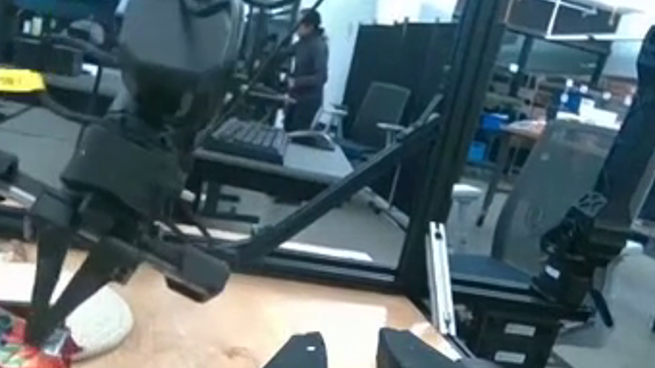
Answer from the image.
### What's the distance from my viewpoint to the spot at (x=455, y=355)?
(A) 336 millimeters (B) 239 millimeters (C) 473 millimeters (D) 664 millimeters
(D) 664 millimeters

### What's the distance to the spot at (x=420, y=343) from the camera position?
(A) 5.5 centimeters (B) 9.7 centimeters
(B) 9.7 centimeters

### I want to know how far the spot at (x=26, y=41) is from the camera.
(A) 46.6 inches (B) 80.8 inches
(A) 46.6 inches

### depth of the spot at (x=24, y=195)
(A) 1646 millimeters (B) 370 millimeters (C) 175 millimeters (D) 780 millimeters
(B) 370 millimeters

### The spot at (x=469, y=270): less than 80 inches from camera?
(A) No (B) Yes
(B) Yes

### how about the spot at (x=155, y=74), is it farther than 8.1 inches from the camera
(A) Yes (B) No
(A) Yes

